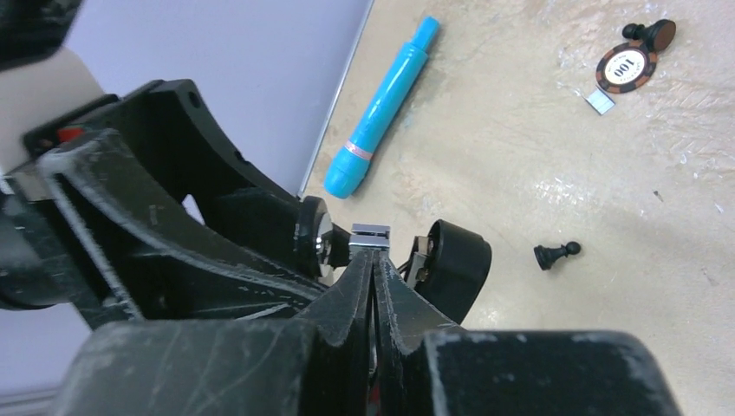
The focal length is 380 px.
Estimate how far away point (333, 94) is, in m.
0.621
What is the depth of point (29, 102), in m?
0.113
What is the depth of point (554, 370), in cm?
3.1
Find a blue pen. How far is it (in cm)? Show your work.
Pixel: (381, 107)
Edges: (371, 100), (396, 114)
Apparent size = sqrt((396 - 371)^2 + (114 - 100)^2) = 29 px
Physical size ≈ 3.4 cm
Distance = focal length * physical size / apparent size = 380 * 3.4 / 29 = 44.6 cm
